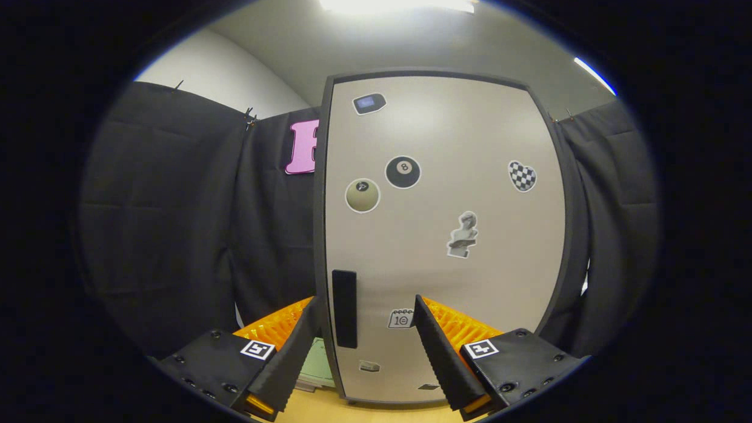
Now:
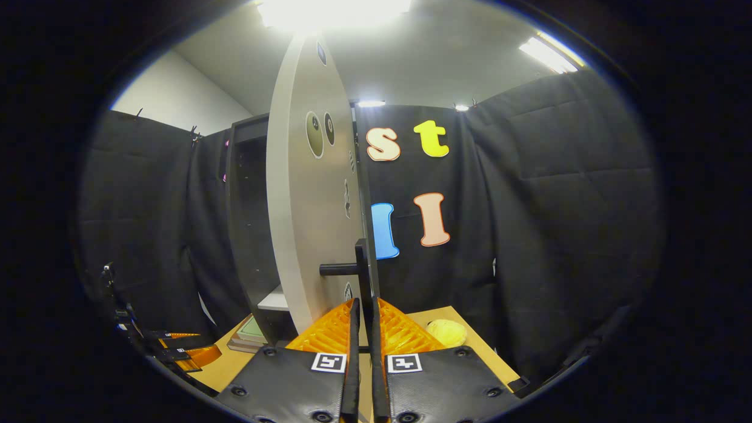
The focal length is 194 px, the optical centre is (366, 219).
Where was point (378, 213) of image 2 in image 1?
hidden
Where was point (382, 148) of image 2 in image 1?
hidden
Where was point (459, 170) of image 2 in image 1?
hidden
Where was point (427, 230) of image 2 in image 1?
hidden
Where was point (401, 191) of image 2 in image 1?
hidden
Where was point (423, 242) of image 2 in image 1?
hidden
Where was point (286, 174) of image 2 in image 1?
moved
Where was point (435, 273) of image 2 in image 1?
hidden
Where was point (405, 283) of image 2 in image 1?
hidden
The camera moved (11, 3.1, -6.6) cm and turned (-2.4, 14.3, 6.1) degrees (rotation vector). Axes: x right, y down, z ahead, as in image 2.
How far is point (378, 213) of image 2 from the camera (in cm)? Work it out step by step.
Same point in image 1: hidden, so can't triangulate
Depth by eye ≈ 89.7 cm
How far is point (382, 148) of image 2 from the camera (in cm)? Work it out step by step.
Same point in image 1: hidden, so can't triangulate
Depth by eye ≈ 94.3 cm
